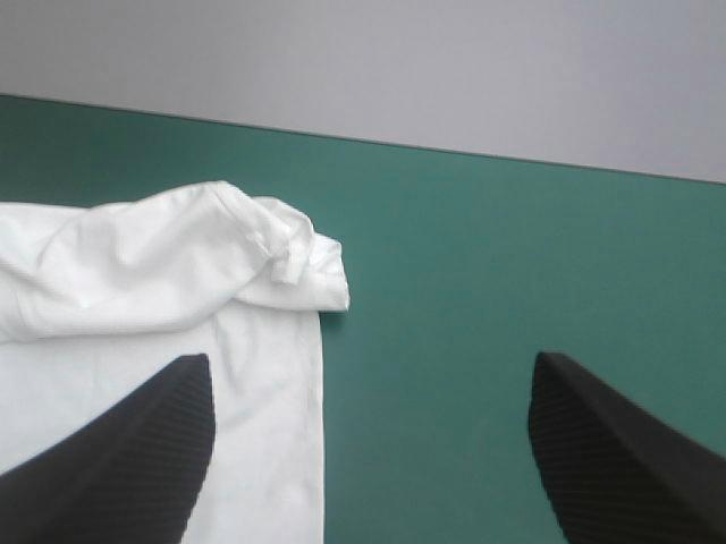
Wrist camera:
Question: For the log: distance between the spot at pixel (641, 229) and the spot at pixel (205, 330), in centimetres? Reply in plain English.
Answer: The direct distance between the spot at pixel (641, 229) and the spot at pixel (205, 330) works out to 39.3 cm.

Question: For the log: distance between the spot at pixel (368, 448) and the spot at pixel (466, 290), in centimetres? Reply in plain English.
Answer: The direct distance between the spot at pixel (368, 448) and the spot at pixel (466, 290) works out to 14.9 cm.

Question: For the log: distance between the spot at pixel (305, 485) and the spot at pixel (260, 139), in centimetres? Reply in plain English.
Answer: The direct distance between the spot at pixel (305, 485) and the spot at pixel (260, 139) works out to 28.7 cm.

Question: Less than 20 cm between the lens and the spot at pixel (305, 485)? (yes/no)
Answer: no

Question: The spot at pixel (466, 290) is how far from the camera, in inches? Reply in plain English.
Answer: Seen from the camera, the spot at pixel (466, 290) lies at a depth of 18.2 in.

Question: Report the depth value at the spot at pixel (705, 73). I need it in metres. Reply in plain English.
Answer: From the lens, the spot at pixel (705, 73) is about 0.577 m away.

